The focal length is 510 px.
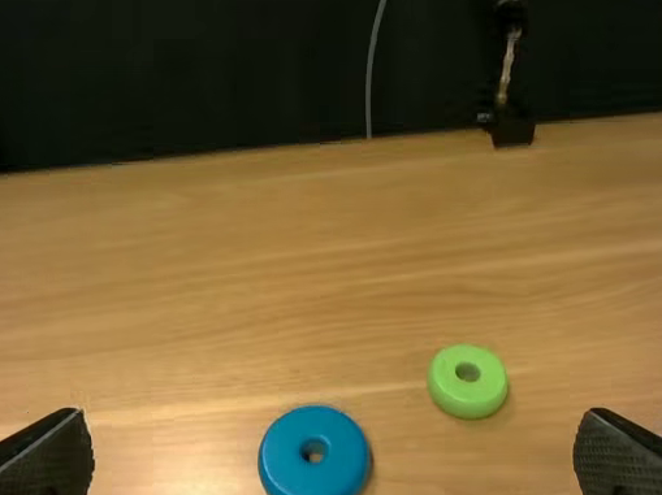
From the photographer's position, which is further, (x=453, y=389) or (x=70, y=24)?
(x=70, y=24)

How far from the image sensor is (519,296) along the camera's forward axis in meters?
0.42

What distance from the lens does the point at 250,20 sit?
58.3 cm

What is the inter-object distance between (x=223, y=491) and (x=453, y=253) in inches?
10.86

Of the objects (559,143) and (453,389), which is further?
(559,143)

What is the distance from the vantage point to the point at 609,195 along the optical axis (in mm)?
517

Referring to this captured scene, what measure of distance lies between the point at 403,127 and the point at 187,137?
28.1 cm

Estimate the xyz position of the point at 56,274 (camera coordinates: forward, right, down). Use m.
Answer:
(0.463, -0.253, 0.025)

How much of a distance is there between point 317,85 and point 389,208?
211 mm

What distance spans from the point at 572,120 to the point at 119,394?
610 millimetres

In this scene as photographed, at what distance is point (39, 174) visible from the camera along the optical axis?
604 mm

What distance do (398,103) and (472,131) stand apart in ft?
0.33

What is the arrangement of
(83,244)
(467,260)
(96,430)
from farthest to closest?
(83,244)
(467,260)
(96,430)

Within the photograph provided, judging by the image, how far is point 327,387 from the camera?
1.171ft

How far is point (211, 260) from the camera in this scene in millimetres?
469

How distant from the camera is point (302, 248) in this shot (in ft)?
1.56

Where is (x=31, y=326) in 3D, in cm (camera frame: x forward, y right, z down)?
(41.5, -24.9, 6.6)

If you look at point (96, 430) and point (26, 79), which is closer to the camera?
point (96, 430)

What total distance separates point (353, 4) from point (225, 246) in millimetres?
320

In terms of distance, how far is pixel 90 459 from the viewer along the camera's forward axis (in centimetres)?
8.1

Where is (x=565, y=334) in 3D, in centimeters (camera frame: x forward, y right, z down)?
(38.4, 17.7, 6.6)

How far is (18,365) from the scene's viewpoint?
15.13 inches

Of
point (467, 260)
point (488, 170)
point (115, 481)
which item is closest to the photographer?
point (115, 481)
